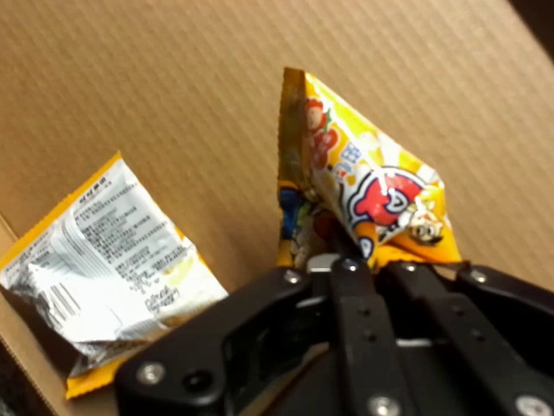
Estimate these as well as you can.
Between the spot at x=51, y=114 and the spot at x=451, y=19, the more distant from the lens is the spot at x=51, y=114.
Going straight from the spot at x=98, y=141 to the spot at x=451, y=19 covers 19 cm.
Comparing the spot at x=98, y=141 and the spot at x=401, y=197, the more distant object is the spot at x=98, y=141.
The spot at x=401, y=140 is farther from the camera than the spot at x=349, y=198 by 8 cm.
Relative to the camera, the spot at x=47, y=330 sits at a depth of 22 cm.
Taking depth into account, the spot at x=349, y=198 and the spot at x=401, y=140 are 9 cm apart.
